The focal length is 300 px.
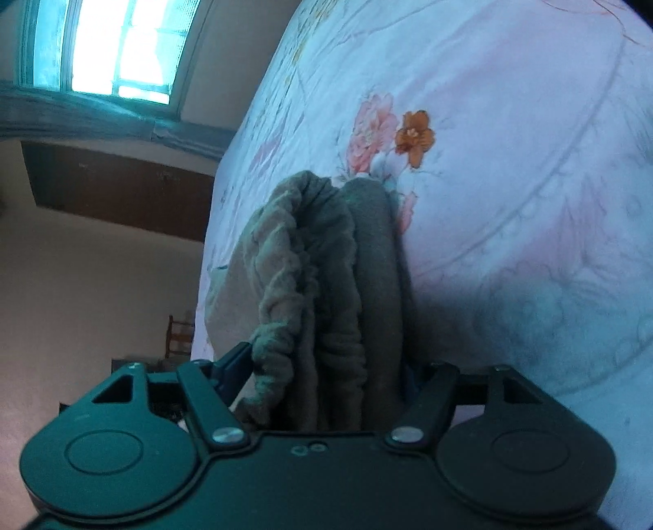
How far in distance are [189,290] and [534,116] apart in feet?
8.71

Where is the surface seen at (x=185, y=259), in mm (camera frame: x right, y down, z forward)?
(-1226, -188, 2501)

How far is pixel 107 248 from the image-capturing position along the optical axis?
2.16 m

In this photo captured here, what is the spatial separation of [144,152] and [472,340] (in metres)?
2.23

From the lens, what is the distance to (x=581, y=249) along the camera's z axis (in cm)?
6.3

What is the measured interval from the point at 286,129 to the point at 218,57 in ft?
4.65

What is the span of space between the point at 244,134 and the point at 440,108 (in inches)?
38.92

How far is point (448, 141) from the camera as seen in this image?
11.7 centimetres

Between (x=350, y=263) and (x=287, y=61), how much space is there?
0.64 metres

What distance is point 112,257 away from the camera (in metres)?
2.17

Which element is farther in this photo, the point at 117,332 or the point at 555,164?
the point at 117,332

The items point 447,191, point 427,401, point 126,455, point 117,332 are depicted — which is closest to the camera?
point 126,455

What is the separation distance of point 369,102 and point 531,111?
0.13 metres

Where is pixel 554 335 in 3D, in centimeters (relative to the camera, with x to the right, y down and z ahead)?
(6.7, 1.6, 6.8)

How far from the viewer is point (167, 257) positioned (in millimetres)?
2424

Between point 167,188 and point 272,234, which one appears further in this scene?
point 167,188

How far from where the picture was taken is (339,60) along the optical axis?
258 millimetres

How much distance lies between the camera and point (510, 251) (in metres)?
0.09

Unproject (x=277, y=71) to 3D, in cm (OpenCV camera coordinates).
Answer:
(-11.4, -52.6, 62.7)

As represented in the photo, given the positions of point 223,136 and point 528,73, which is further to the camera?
point 223,136

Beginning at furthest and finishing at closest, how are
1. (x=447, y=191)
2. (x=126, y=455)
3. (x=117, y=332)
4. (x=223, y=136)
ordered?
(x=117, y=332), (x=223, y=136), (x=447, y=191), (x=126, y=455)

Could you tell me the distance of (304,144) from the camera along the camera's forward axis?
0.30m

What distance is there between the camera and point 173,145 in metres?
1.56
